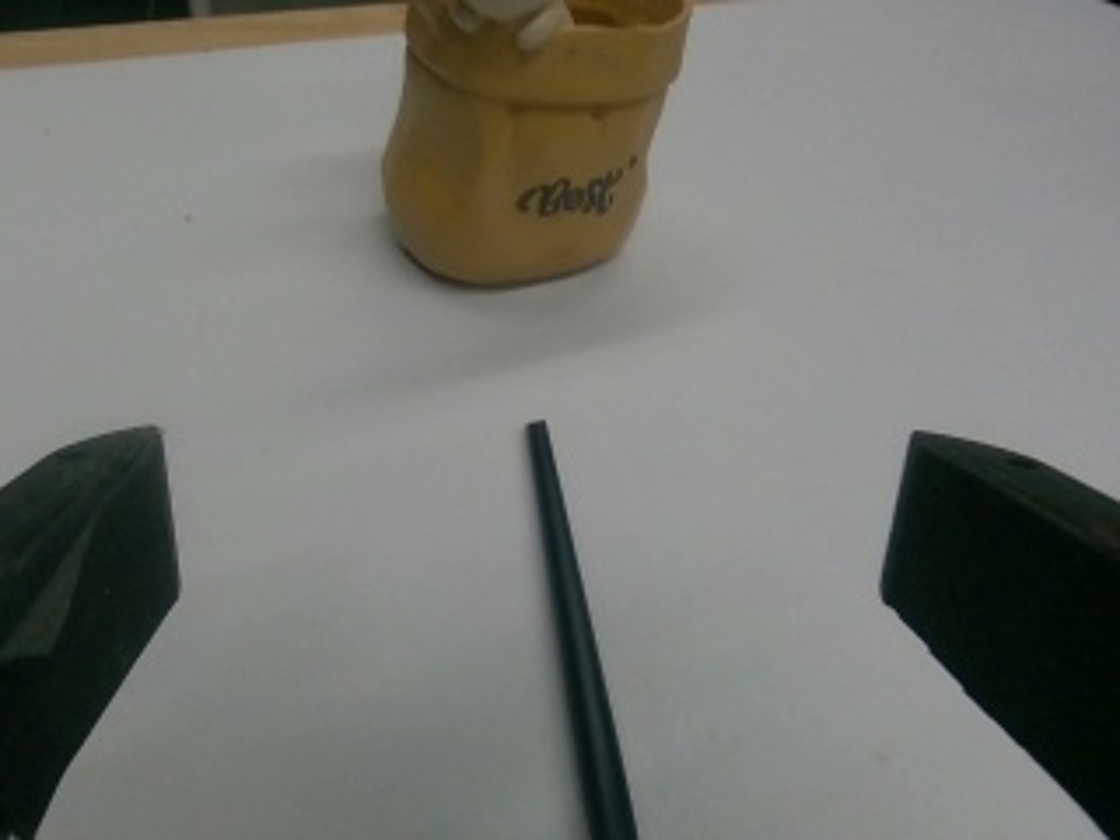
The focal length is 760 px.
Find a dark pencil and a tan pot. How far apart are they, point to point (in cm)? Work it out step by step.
Dark pencil: pixel (572, 645), depth ≈ 15.5 cm
Tan pot: pixel (537, 148), depth ≈ 20.4 cm
Difference across the image ≈ 11.9 cm
Depth difference = 20.4 - 15.5 = 4.9 cm
Straight-line distance = √(difference across the image² + depth difference²) = √(11.9² + 4.9²) = 12.9 cm
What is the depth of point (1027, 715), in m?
0.076
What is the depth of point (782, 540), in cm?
18.0
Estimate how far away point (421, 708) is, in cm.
14.5
